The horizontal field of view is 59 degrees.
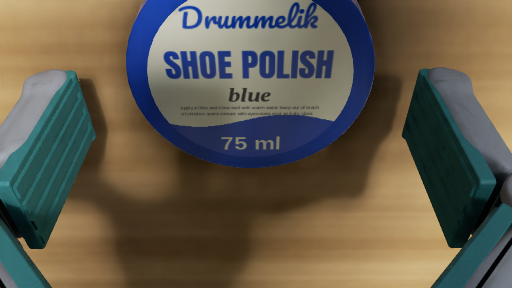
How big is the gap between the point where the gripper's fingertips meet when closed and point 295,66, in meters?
0.018

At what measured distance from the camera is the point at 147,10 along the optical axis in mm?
126

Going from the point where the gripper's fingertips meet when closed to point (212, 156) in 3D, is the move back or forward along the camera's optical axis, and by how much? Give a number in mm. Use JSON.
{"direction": "forward", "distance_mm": 28}

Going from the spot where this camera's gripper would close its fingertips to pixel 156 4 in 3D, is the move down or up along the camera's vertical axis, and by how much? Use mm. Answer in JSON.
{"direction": "up", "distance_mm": 26}

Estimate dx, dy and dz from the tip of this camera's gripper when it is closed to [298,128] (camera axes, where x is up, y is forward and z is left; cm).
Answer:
(-0.7, 1.9, -1.7)

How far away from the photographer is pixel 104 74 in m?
0.155

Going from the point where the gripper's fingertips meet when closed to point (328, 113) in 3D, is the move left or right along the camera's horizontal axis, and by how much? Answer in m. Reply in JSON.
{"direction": "right", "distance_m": 0.026}

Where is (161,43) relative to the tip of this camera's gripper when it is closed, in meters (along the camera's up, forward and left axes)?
(0.017, -0.003, 0.025)

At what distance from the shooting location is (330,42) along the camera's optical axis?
133 mm

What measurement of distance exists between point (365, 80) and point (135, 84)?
0.072 m

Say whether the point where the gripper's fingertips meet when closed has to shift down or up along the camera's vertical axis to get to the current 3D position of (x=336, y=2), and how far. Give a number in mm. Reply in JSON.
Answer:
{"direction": "up", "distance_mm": 26}

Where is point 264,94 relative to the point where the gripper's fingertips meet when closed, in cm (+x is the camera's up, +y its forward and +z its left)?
(0.3, 0.9, -0.5)

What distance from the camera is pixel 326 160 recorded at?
0.183 meters

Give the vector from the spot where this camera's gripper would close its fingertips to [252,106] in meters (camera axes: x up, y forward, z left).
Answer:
(0.000, 0.013, -0.001)

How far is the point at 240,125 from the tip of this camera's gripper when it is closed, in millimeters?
19

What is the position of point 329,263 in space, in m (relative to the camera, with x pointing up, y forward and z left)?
(-0.061, 0.232, -0.038)

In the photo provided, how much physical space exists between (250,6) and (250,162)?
0.060 m

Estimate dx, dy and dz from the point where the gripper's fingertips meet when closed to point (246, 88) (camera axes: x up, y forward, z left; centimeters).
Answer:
(0.5, 0.8, 0.1)

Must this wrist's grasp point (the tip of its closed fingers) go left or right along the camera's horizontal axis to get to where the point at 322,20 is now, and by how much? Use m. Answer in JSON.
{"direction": "right", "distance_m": 0.021}
